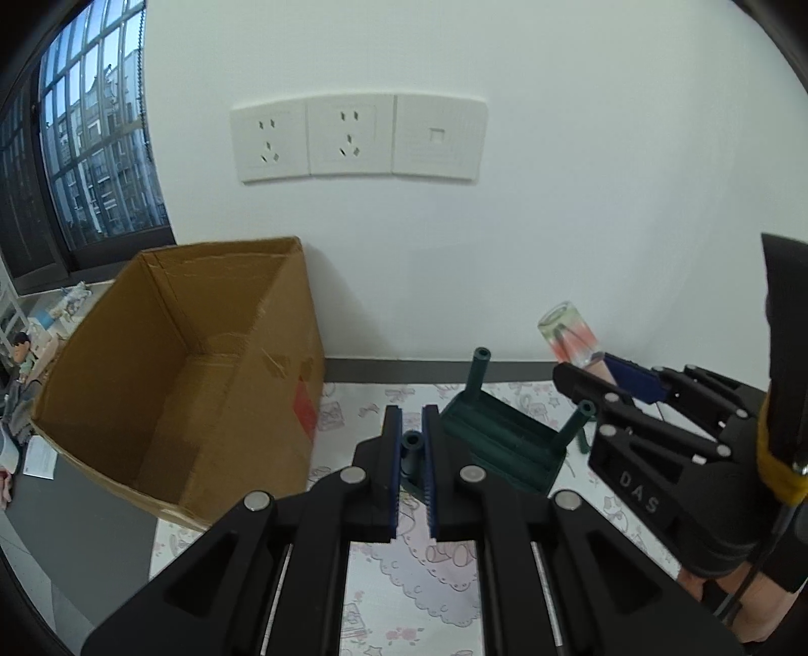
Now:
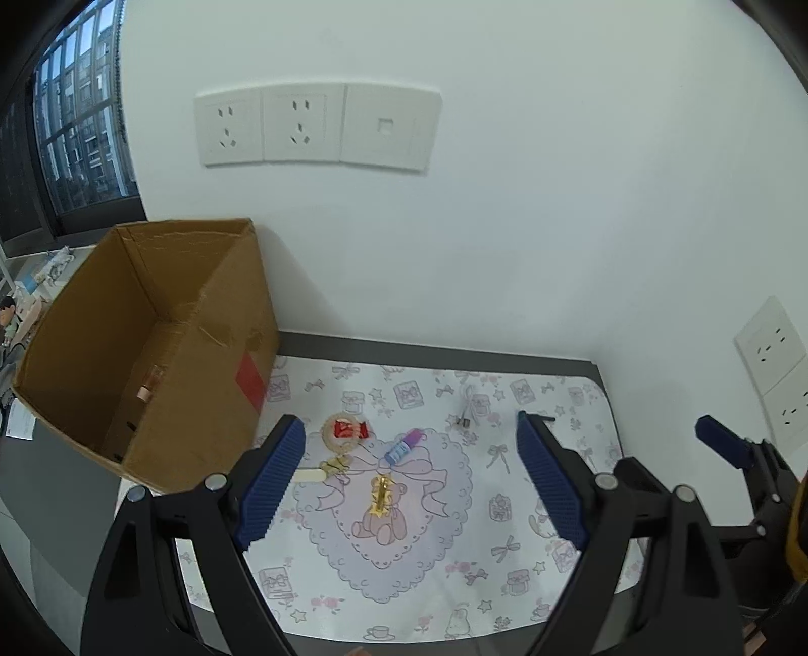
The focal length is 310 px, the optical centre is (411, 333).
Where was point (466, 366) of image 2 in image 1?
[519, 377]
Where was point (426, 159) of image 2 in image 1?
[477, 167]
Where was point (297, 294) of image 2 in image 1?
[344, 317]
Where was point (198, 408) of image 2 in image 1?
[260, 437]
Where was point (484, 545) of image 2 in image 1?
hidden
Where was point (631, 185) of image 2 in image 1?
[658, 181]
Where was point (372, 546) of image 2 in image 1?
[449, 569]
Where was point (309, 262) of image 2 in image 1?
[358, 281]
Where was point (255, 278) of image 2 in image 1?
[304, 299]
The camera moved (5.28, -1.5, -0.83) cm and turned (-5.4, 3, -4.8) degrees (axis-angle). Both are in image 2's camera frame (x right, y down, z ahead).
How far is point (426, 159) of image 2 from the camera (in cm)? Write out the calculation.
Same point in image 1: (477, 167)
Lens distortion: too large to triangulate
Depth ≈ 27.6 cm
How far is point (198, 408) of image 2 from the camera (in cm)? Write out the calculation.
Same point in image 1: (260, 437)
Lens distortion: too large to triangulate
Depth ≈ 22.1 cm
